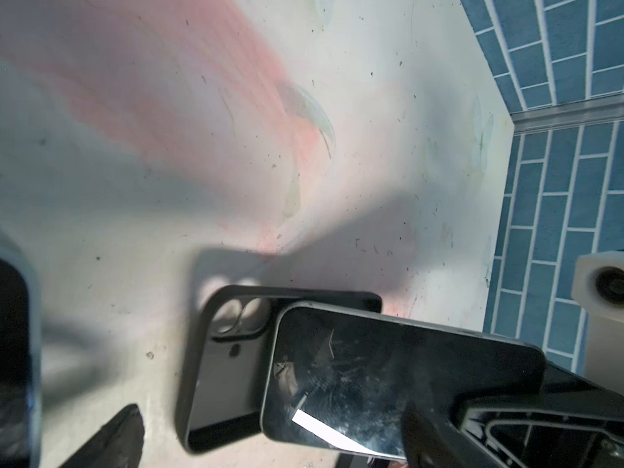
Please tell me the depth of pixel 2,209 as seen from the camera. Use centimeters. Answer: About 6.9 cm.
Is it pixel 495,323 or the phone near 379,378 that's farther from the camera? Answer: Pixel 495,323.
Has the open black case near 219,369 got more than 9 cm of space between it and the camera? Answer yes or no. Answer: Yes.
